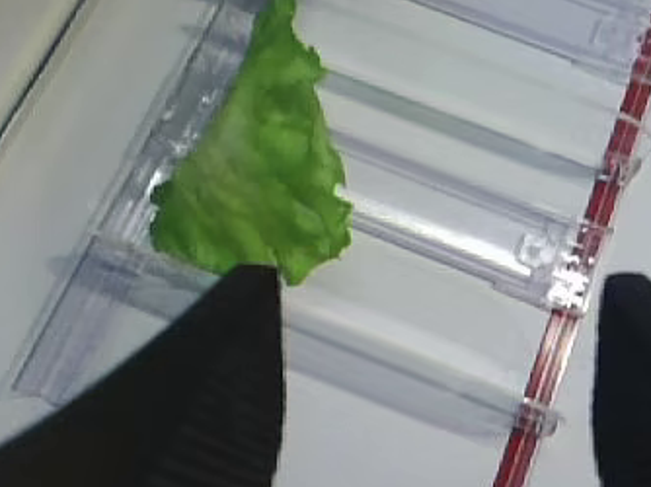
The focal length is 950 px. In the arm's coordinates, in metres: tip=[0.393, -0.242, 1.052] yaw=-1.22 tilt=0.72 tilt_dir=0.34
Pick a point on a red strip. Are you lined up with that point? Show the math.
Red strip: pixel (603, 213)
Spot straight below the gripper: (437, 414)
Error right in the image ≈ 0.067 m
Error up in the image ≈ 0.080 m
Image right, in the arm's axes = (cos(yaw), sin(yaw)) = (cos(-1.22), sin(-1.22)) = (0.344, -0.939)
Image up, in the arm's axes = (-sin(yaw), cos(yaw)) = (0.939, 0.344)
Move = error right × image right + error up × image up = 0.067 × (0.344, -0.939) + 0.080 × (0.939, 0.344) = (0.098, -0.035) m
Target = tip + move = (0.393, -0.242) + (0.098, -0.035) = (0.491, -0.277) m
Length of the move = √(0.098² + (-0.035)²) = 0.104 m
Lined up (within 0.02 m)? 0.104 ≥ 0.02, so no
